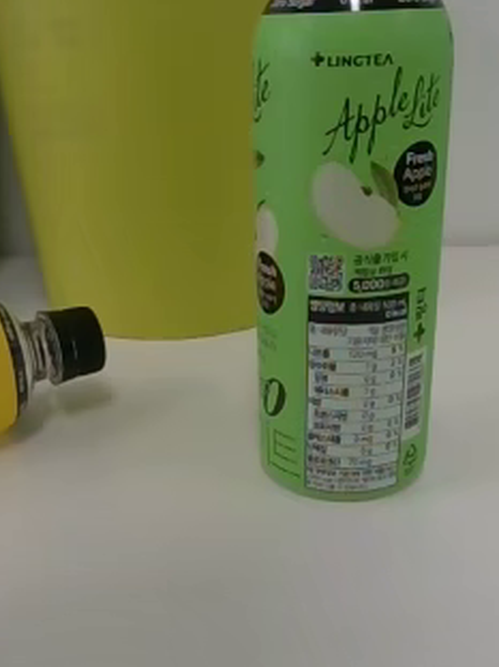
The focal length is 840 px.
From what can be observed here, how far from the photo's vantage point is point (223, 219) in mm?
437

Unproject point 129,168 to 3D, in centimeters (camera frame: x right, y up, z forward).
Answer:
(-5.9, 8.0, 42.1)

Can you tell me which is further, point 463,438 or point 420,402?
point 463,438

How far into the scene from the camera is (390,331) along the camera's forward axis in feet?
0.91

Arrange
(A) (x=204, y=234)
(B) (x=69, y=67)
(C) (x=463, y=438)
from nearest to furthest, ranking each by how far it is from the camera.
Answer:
(C) (x=463, y=438) → (B) (x=69, y=67) → (A) (x=204, y=234)

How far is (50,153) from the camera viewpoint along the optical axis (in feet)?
1.42

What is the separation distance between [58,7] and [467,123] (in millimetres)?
309

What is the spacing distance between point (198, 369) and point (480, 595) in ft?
0.67

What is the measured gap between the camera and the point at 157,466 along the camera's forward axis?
12.98 inches

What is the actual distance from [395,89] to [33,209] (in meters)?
0.27

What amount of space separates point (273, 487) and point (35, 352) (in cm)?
11.4

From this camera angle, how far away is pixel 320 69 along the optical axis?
9.79 inches

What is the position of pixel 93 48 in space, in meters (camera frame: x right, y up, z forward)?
(-0.072, 0.130, 0.398)

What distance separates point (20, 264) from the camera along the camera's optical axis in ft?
1.98

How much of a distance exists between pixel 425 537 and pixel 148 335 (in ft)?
0.72

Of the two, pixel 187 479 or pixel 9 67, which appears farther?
pixel 9 67

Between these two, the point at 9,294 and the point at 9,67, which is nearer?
the point at 9,67

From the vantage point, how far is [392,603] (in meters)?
0.25

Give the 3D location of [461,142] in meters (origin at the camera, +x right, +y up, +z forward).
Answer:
(0.147, 0.131, 0.598)

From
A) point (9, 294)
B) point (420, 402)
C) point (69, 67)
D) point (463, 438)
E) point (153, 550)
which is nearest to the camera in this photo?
point (153, 550)

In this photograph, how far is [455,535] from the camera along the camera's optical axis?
0.927ft

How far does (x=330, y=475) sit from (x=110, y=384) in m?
0.15

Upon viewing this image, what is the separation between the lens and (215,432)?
356 mm
